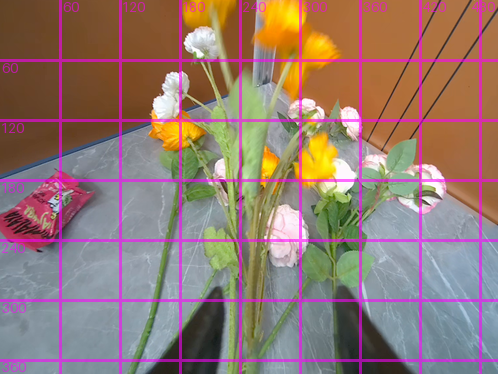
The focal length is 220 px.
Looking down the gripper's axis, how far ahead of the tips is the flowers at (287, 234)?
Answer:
5.7 inches
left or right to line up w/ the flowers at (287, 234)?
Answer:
Right
